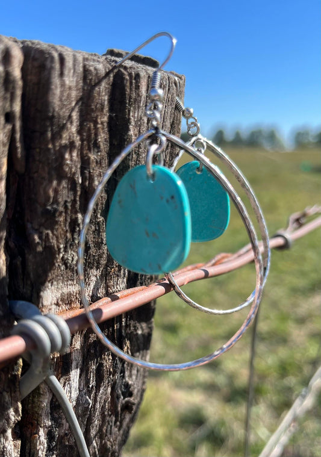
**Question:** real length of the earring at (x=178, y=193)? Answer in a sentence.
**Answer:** I'd say 6.2 cm.

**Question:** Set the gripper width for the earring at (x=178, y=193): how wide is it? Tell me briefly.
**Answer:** Maybe 3.1 cm.

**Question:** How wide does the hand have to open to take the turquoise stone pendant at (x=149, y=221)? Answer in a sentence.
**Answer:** My estimate is 1.5 cm.

